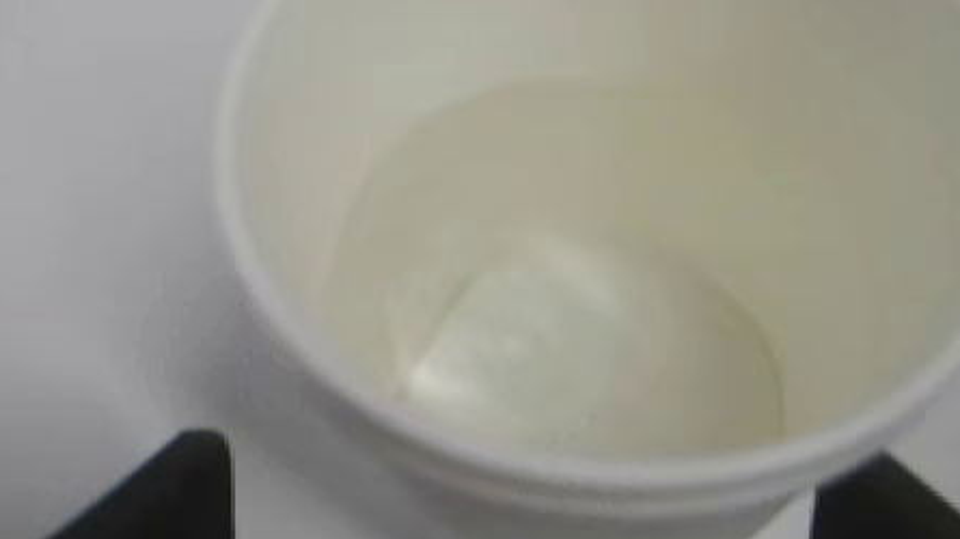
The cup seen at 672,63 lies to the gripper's right.
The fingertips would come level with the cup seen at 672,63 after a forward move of 37 mm.
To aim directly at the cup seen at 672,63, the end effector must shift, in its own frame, up.
